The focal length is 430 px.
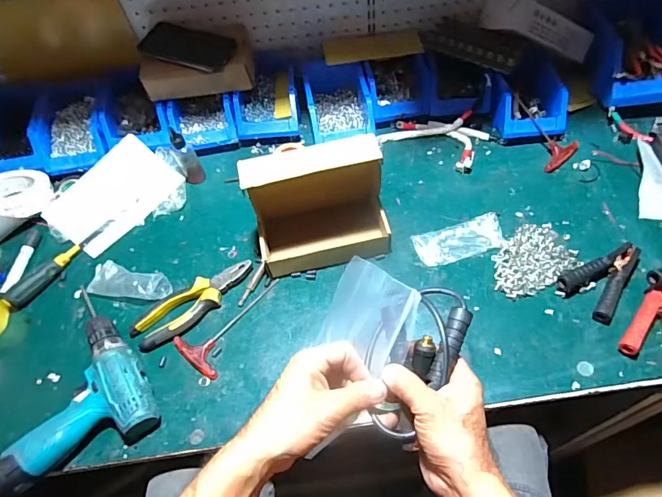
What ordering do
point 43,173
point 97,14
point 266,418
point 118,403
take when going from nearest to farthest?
point 266,418 < point 118,403 < point 43,173 < point 97,14

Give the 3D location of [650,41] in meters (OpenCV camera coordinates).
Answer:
(0.607, -0.387, 0.818)

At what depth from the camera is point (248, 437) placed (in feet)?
1.123

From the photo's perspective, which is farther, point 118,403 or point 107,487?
point 107,487

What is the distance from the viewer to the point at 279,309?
65.7cm

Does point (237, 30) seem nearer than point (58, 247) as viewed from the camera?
No

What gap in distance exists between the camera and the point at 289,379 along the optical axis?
1.241 feet

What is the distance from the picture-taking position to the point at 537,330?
59.0 cm

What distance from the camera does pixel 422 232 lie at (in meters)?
0.717

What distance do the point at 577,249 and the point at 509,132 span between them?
0.832 feet

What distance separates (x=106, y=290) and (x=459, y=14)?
0.816 meters

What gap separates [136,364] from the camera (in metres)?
0.588

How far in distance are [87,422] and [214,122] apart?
0.574 m

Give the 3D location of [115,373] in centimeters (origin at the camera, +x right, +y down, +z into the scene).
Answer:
(-27.9, 16.6, 56.3)

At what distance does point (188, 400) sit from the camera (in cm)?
58.5

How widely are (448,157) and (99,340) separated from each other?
0.642m

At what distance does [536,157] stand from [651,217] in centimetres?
21.3

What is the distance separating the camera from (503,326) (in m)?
0.598

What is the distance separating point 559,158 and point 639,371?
38.9 cm

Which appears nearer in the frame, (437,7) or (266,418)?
(266,418)

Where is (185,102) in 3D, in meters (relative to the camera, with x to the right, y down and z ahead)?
(-0.280, -0.279, 0.886)

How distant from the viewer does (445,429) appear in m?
0.346

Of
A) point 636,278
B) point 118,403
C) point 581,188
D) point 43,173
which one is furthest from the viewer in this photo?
point 43,173
